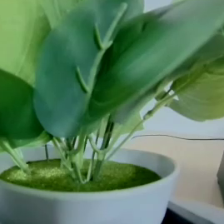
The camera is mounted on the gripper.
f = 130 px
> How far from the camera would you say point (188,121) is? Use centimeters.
In this image, the depth of point (188,121) is roughly 55.4 cm.
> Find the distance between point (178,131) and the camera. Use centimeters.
Measured from the camera, point (178,131) is 57.3 cm away.
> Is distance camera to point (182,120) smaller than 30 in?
Yes
